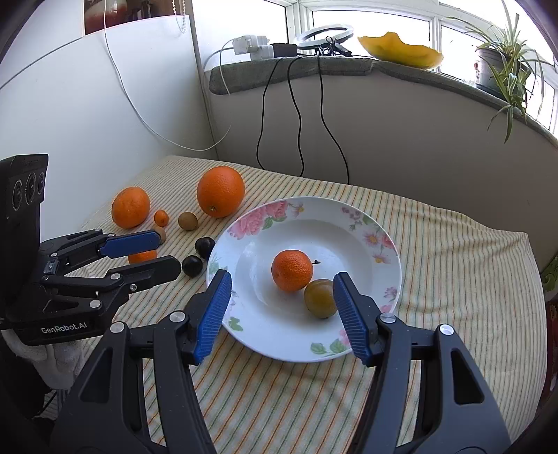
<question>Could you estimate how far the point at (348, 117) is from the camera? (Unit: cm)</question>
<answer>I'd estimate 37.9 cm.</answer>
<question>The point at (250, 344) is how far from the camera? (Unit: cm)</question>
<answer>Its depth is about 13.2 cm.</answer>
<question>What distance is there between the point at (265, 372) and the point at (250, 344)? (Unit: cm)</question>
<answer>~3.4 cm</answer>
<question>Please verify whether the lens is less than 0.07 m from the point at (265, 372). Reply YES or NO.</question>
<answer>NO.</answer>
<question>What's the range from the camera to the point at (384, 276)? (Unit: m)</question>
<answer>Around 0.167 m.</answer>
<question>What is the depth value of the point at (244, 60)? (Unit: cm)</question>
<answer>Looks like 45.6 cm.</answer>
